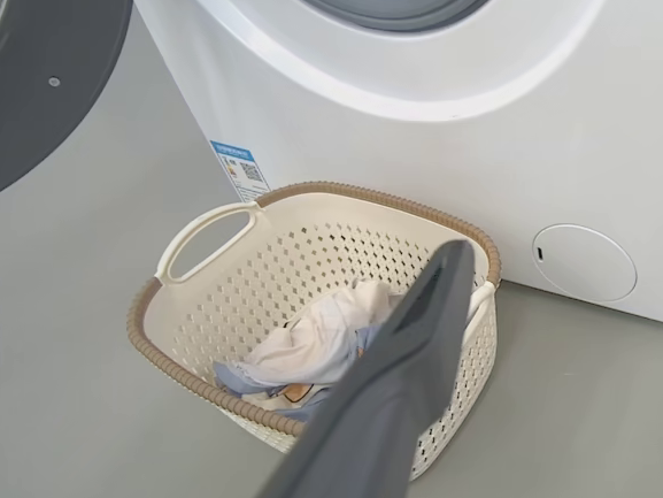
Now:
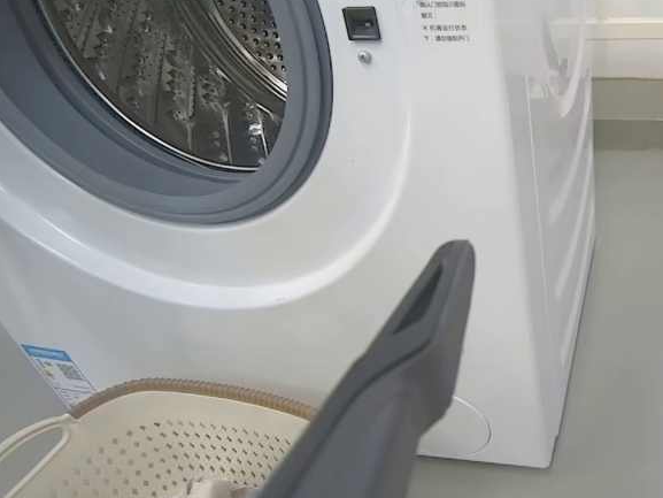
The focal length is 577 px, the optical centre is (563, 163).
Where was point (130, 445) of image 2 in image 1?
[303, 241]
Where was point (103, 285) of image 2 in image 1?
[291, 86]
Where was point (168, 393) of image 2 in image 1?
[341, 196]
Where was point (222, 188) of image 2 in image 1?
out of view
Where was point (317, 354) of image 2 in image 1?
[483, 177]
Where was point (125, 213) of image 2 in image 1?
[316, 15]
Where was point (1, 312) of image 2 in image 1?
[196, 106]
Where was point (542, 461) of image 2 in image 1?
out of view
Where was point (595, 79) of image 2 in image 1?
out of view
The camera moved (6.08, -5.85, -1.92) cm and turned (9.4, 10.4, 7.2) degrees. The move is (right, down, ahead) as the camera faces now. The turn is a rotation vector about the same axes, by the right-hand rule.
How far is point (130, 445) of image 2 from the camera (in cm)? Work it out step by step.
Match in image 1: (303, 241)
Lens distortion: too large to triangulate
Estimated depth ~ 53.2 cm
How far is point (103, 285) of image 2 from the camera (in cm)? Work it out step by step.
Match in image 1: (291, 86)
Lens distortion: too large to triangulate
Estimated depth ~ 50.4 cm
